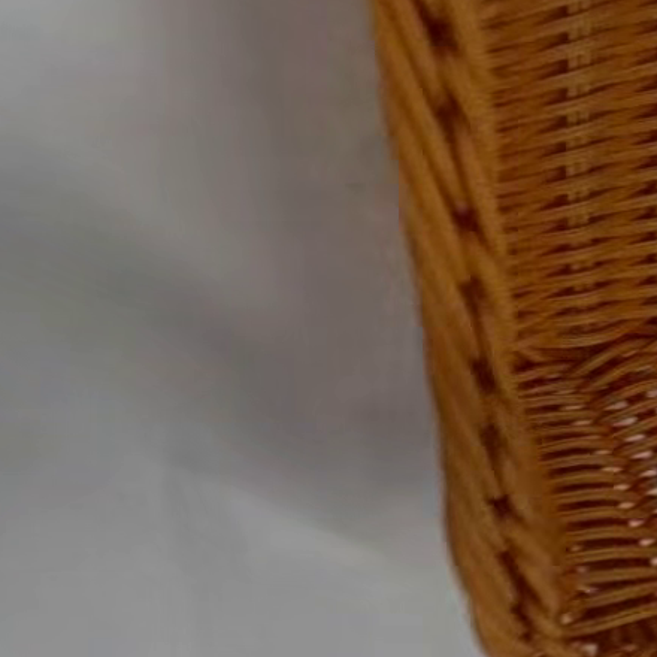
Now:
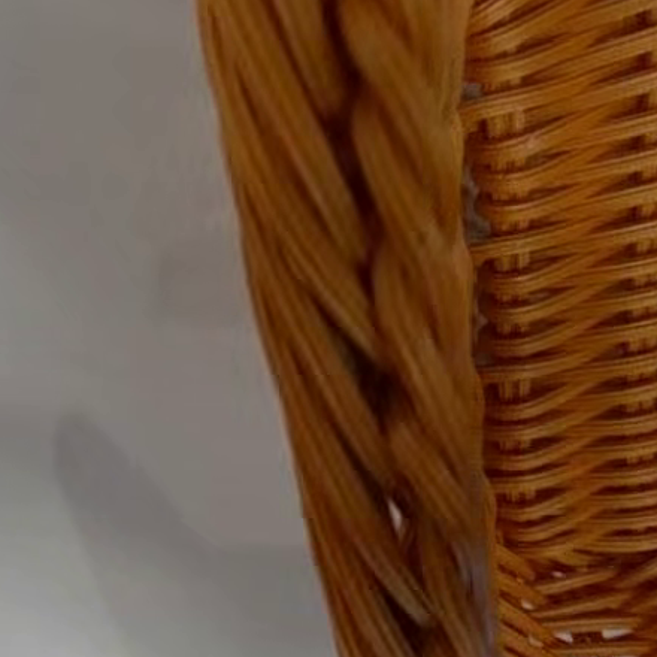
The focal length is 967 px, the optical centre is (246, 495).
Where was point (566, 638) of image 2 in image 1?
[537, 415]
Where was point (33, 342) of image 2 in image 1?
[134, 181]
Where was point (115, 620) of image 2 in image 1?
[184, 427]
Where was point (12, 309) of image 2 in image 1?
[120, 153]
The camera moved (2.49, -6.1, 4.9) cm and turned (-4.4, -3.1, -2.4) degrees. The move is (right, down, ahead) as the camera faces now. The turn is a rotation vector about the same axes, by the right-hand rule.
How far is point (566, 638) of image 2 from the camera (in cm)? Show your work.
In image 1: (537, 415)
Lens distortion: small
Corrected for the turn = (537, 415) rotated by (4.4, 3.1, 2.4) degrees = (603, 351)
Shift in y = 351 − 638 = -287 px
Pixels from centre = 351 − 495 = -144 px
Depth = (focal length × move down − pixels from centre × move ahead) / shift = (967 × (-6.1) − (-144) × 4.9) / (-287) = (-5898.7 − (-705.6)) / (-287) = -5193.1 / (-287) = 18.1 cm
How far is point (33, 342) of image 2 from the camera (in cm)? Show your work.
In image 1: (134, 181)
Lens distortion: small
Corrected for the turn = (134, 181) rotated by (4.4, 3.1, 2.4) degrees = (199, 95)
Shift in y = 95 − 342 = -247 px
Pixels from centre = 95 − 495 = -400 px
Depth = (focal length × move down − pixels from centre × move ahead) / shift = (967 × (-6.1) − (-400) × 4.9) / (-247) = (-5898.7 − (-1960)) / (-247) = -3938.7 / (-247) = 15.9 cm
